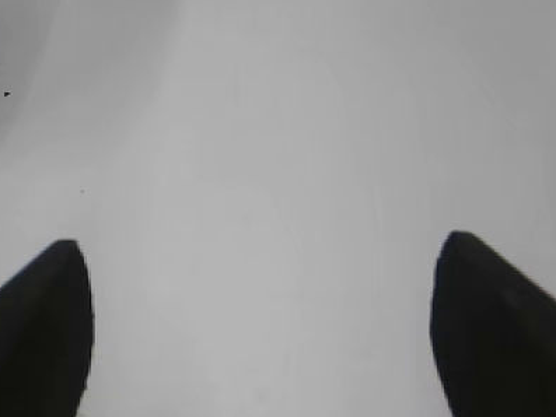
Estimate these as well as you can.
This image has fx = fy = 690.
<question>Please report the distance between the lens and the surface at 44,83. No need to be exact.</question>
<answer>Estimated at 41 cm.</answer>
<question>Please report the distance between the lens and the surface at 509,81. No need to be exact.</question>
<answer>Estimated at 43 cm.</answer>
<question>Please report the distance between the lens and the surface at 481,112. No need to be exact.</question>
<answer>Estimated at 41 cm.</answer>
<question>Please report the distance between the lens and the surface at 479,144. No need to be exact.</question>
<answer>Estimated at 40 cm.</answer>
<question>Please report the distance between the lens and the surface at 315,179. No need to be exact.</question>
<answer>Estimated at 38 cm.</answer>
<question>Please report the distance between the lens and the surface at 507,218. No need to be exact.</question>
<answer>Estimated at 38 cm.</answer>
